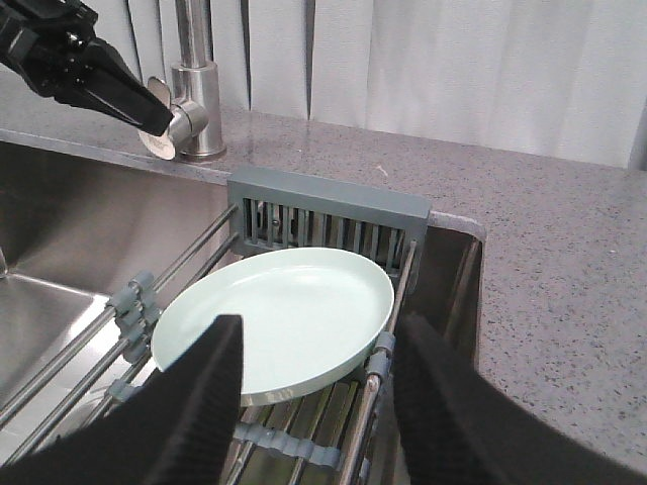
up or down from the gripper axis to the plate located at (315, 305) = down
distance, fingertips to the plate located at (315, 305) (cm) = 29
